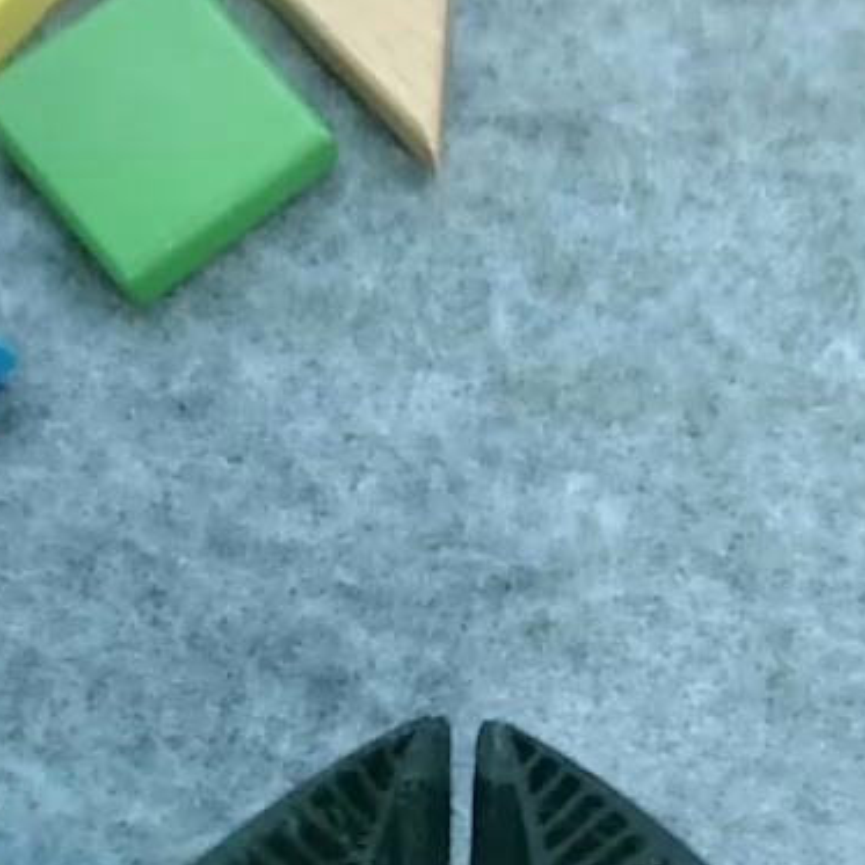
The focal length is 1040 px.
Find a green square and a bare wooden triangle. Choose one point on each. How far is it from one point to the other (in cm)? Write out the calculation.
Green square: at (149, 119), depth ≈ 13.9 cm
Bare wooden triangle: at (386, 40), depth ≈ 14.4 cm
Gap across the image ≈ 3.3 cm
Depth gap = 14.4 - 13.9 = 0.5 cm
Total distance = √(gap across the image² + depth gap²) = √(3.3² + 0.5²) = 3.3 cm
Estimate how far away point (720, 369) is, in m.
0.147
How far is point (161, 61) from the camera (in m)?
0.141
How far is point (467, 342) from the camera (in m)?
0.146
